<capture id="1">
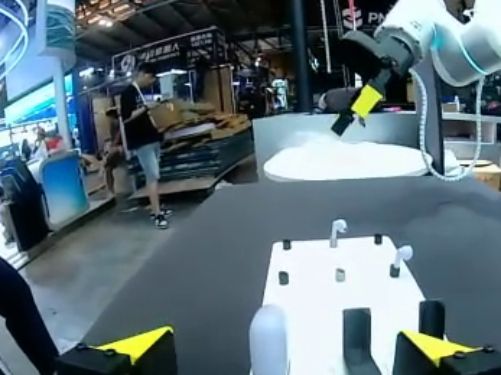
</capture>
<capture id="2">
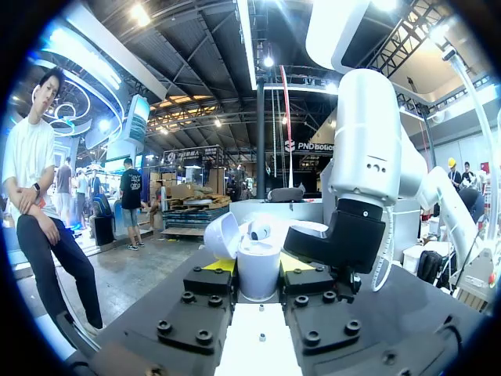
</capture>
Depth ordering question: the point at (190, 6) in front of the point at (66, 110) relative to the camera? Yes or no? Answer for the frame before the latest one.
no
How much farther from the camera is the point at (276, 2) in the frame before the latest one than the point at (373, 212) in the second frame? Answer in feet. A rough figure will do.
16 ft
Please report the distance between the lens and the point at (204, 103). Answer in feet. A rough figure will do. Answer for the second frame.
15 ft
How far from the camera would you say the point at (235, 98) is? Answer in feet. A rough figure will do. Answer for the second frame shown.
15 ft
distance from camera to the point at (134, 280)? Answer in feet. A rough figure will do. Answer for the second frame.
4 ft
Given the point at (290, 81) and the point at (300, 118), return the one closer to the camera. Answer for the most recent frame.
the point at (290, 81)
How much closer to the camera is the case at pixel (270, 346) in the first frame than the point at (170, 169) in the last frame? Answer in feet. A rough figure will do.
16 ft
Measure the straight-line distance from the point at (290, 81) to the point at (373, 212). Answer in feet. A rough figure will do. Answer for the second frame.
12 ft
